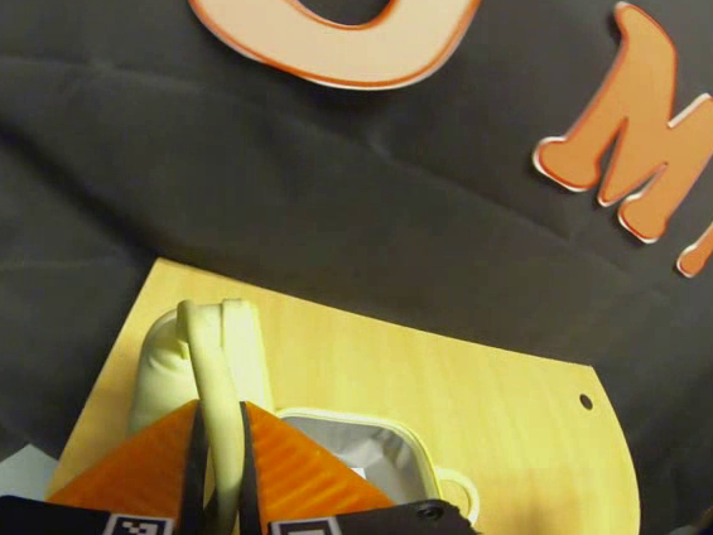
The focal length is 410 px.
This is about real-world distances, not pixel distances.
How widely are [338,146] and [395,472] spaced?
18.40 inches

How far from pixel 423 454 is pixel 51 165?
2.155 ft

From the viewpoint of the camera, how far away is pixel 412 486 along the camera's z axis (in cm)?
44.0

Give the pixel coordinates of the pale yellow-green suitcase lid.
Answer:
(188, 356)

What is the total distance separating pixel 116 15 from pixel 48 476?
1259 millimetres

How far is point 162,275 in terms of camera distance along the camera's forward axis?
607 mm

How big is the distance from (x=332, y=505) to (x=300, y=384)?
0.502m

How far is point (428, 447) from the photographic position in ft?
1.868

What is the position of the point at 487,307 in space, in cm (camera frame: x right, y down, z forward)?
(24.7, 8.3, 72.1)

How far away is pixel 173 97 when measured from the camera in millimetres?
383

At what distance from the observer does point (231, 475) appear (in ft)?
0.312

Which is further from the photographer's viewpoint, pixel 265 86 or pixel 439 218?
pixel 439 218

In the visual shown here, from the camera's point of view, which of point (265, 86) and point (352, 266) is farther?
point (352, 266)

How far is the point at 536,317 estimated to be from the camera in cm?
74.6

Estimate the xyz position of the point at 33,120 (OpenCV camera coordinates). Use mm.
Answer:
(-389, -214, 352)

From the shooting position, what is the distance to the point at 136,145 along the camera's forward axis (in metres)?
0.419

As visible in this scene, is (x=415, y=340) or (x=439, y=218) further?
(x=415, y=340)

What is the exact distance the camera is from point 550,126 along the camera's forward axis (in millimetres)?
452

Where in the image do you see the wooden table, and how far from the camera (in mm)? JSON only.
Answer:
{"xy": [516, 413], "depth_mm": 720}
